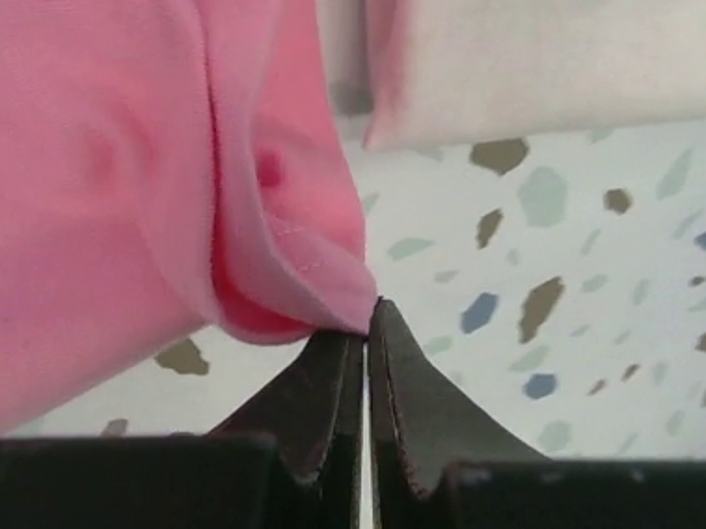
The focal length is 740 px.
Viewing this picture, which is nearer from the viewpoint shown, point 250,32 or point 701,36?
point 250,32

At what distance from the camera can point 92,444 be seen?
0.035 metres

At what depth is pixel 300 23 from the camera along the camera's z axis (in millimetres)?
161

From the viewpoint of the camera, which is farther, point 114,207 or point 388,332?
point 114,207

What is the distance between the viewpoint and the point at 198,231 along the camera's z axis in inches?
5.74

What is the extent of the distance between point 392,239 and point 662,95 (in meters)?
0.083

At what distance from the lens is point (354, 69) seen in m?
0.185

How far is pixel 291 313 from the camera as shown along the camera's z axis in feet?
0.472

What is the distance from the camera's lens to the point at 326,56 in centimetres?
18.0

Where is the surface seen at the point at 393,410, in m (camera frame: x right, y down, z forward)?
(0.005, 0.017, 0.089)

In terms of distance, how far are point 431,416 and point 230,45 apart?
0.293 feet

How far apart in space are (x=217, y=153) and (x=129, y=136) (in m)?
0.028

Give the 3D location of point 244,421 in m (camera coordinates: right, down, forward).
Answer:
(-0.012, 0.018, 0.085)

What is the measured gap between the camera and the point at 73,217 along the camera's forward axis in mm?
164

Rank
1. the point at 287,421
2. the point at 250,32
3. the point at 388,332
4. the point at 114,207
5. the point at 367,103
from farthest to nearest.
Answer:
the point at 367,103
the point at 114,207
the point at 250,32
the point at 388,332
the point at 287,421

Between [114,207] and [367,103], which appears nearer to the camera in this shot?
[114,207]

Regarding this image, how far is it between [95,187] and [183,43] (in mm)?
40

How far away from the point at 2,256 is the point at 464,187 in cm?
12.5

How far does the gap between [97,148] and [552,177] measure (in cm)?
13.9

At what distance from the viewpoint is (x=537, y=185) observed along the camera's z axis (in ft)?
0.751

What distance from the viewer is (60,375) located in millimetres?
178

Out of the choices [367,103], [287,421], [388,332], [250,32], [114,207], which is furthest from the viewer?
[367,103]

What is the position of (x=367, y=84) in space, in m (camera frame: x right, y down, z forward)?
(0.004, -0.047, 0.189)
